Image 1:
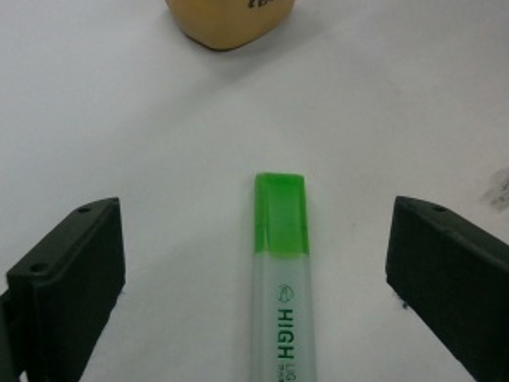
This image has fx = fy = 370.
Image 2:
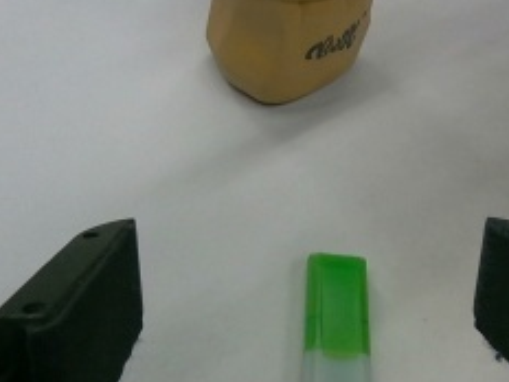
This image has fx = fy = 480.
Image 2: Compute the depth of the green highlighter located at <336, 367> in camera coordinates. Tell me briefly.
16.2 centimetres from the camera.
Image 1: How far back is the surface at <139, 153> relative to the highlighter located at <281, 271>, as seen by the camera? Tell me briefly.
3.2 centimetres more distance.
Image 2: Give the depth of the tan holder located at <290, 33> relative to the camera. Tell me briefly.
Close to 21.3 centimetres.
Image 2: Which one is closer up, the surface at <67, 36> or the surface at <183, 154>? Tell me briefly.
The surface at <183, 154>, I think.
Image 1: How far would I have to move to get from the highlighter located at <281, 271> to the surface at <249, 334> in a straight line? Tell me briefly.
Around 3.0 centimetres.
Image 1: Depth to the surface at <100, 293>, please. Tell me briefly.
8.1 centimetres.
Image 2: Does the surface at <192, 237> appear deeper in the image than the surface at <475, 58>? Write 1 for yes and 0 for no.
0
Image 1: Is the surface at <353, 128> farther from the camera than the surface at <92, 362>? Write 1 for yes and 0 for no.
1
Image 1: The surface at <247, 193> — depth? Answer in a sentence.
It's 18.7 centimetres away.
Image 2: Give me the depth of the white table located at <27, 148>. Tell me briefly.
About 22.8 centimetres from the camera.
